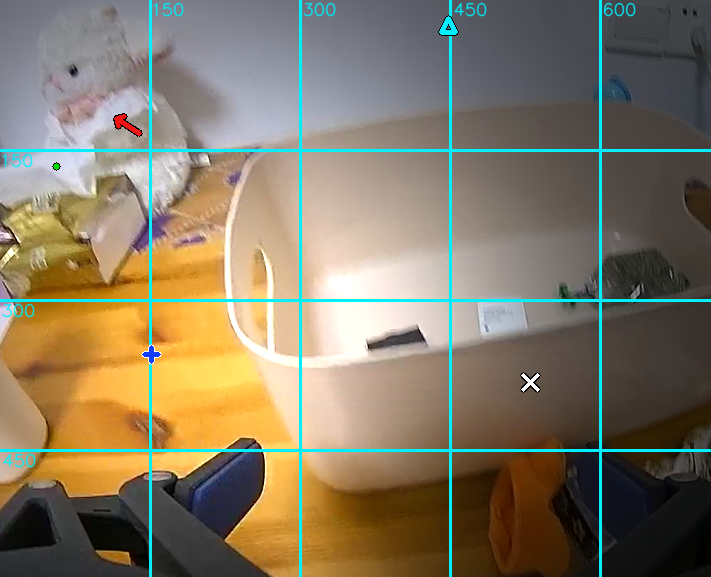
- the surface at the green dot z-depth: 418 millimetres
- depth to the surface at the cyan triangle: 546 millimetres
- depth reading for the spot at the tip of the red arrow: 456 millimetres
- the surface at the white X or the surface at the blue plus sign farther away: the surface at the blue plus sign
